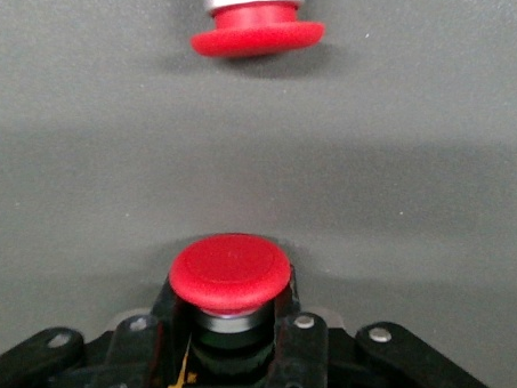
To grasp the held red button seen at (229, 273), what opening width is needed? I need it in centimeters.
About 3.9 centimeters across.
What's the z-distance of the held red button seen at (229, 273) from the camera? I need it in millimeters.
The camera is 137 millimeters from the held red button seen at (229, 273).
